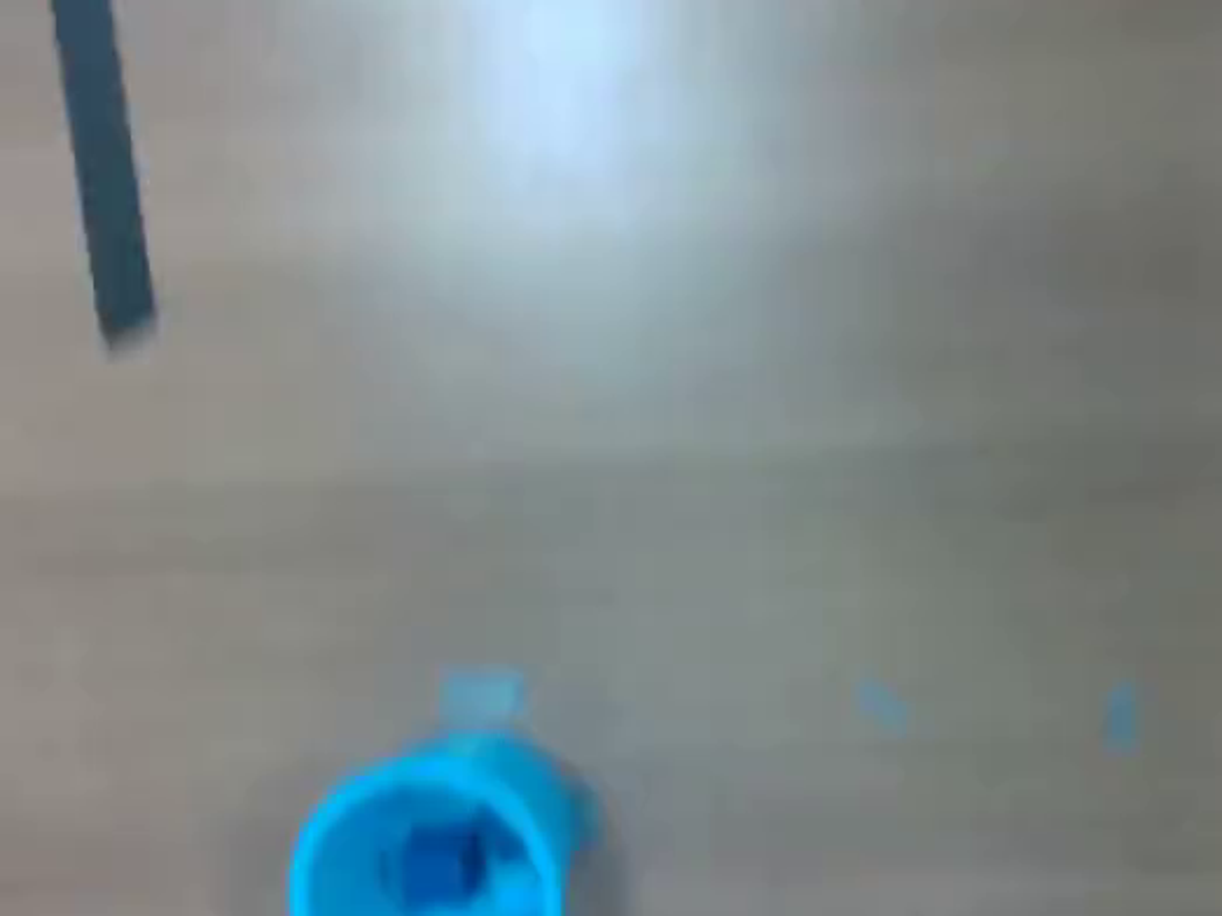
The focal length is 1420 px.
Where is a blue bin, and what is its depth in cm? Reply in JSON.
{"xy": [433, 861], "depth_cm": 55.6}
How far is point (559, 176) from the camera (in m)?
0.523
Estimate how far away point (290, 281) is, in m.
0.538
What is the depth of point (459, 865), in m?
0.555
